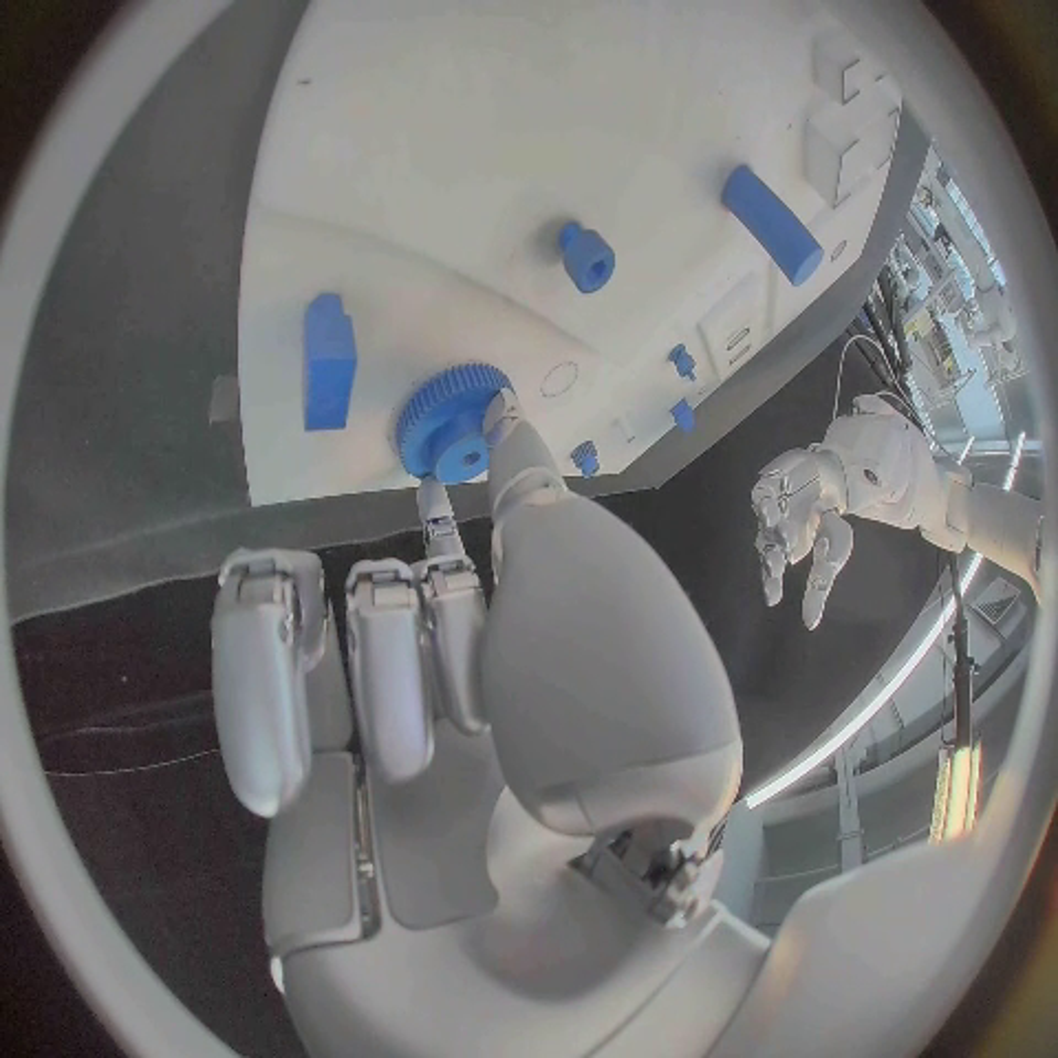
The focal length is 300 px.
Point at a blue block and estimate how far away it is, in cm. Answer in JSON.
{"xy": [329, 358], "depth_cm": 5.6}
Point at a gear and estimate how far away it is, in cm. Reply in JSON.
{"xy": [448, 419], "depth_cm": 11.6}
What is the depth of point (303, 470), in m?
0.112
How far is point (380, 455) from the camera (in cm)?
13.2
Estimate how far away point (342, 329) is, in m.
0.061
